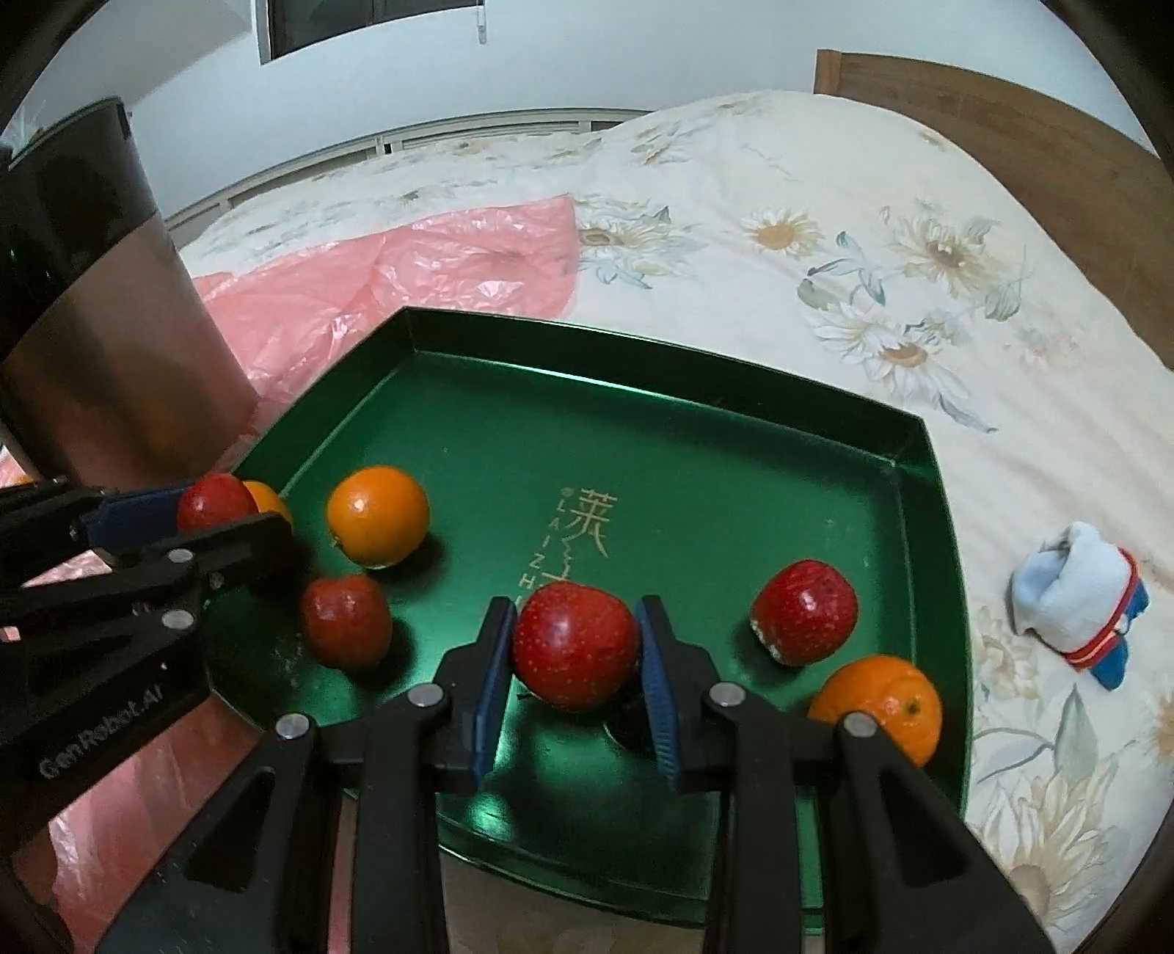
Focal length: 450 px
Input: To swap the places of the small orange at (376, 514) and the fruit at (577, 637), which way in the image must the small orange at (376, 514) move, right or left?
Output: Right.
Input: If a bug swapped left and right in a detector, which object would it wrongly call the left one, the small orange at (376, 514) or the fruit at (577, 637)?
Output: The fruit.
